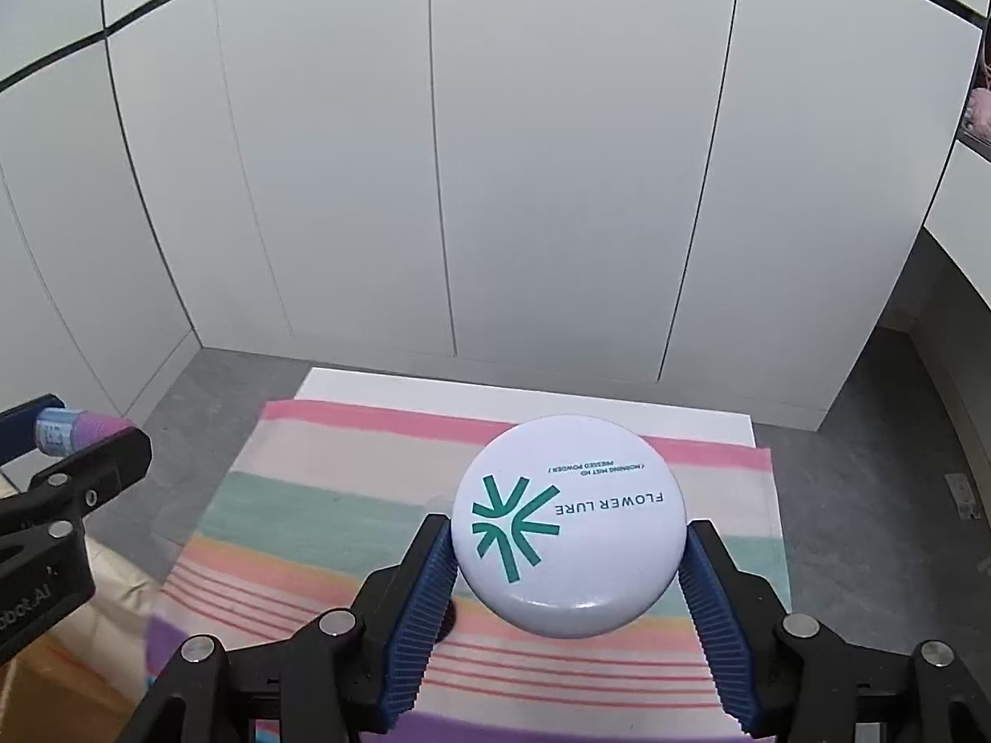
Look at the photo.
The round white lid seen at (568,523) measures 53 mm across.
